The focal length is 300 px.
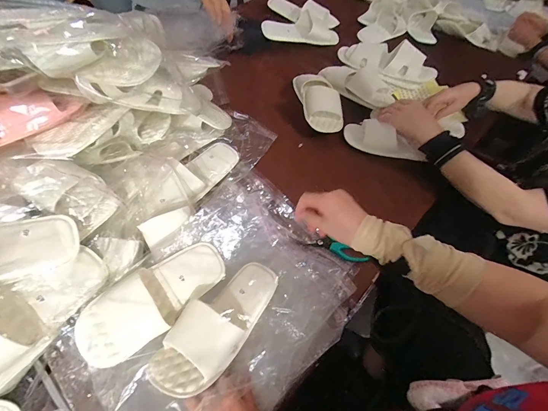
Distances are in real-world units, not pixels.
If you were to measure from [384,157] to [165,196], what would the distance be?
508 mm

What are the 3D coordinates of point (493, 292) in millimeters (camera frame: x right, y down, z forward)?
(252, 100, 345)

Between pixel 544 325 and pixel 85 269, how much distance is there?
596mm

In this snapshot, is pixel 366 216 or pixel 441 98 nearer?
pixel 366 216

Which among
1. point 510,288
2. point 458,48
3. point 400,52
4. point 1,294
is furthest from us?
point 458,48

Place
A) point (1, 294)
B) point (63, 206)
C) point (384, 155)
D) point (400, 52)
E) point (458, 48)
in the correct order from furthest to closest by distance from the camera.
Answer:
point (458, 48), point (400, 52), point (384, 155), point (63, 206), point (1, 294)

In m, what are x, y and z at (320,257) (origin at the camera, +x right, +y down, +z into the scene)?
(0.089, 0.097, 0.565)

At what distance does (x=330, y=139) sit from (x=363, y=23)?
0.653m

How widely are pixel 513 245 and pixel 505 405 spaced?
640 millimetres

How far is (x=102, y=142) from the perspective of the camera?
529mm

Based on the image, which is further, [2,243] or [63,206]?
[63,206]

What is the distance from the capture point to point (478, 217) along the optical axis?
2.433 feet

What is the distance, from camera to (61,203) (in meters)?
0.500

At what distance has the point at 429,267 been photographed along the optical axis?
0.370m

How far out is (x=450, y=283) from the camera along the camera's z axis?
14.51 inches

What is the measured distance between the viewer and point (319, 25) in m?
1.011

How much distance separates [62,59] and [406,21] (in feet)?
3.738

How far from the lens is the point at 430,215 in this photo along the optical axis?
0.825 metres

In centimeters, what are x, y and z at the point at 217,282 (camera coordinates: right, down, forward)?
(-9.8, 13.3, 51.7)

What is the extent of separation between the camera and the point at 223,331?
437 millimetres

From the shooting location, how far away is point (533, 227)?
2.006ft

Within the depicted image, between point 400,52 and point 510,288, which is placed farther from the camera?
point 400,52

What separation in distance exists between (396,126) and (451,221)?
0.305 m
